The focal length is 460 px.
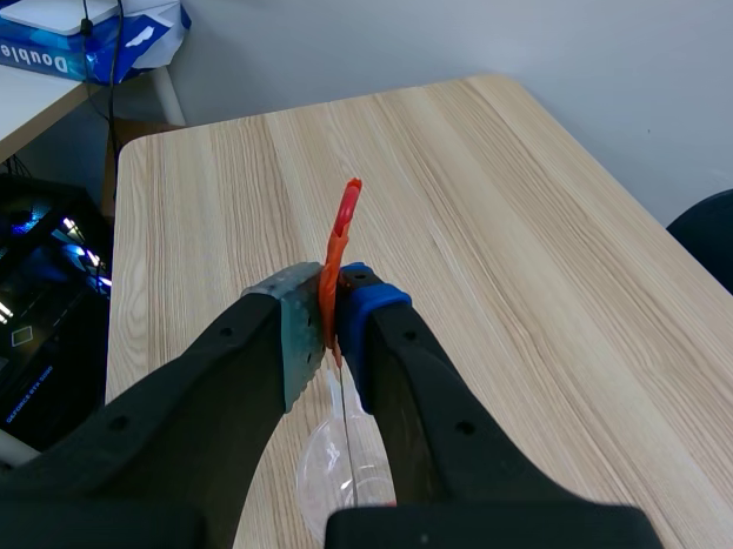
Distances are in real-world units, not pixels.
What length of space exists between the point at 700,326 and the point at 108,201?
1.083 metres

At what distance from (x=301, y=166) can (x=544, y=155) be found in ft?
1.037

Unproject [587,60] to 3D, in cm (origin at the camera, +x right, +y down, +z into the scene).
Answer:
(32.8, -31.8, 66.6)

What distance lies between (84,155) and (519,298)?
1.028 metres

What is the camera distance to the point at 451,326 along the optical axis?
1.437 feet

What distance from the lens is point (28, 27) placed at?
0.675 metres

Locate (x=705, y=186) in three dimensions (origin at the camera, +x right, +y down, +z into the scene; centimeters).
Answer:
(56.5, -14.7, 74.5)

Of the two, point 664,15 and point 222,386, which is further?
point 664,15

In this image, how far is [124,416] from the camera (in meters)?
0.065

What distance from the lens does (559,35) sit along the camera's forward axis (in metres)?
0.654

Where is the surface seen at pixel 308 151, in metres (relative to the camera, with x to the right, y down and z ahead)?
(-0.076, -0.164, 0.611)

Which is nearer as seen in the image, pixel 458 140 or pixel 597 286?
pixel 597 286

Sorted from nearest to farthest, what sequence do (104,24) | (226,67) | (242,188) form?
(242,188)
(104,24)
(226,67)

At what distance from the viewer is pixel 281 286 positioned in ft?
0.362

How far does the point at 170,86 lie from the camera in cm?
87.4

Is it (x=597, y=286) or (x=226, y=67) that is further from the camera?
(x=226, y=67)

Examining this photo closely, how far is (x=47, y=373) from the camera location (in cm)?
100.5

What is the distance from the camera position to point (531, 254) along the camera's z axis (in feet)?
1.608

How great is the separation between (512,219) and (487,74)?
32.6cm

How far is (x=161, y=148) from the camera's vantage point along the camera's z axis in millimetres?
622

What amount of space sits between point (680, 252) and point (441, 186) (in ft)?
0.893

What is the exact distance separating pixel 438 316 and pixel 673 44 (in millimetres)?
536

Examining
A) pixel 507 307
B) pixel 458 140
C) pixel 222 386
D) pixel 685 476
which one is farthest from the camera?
pixel 458 140
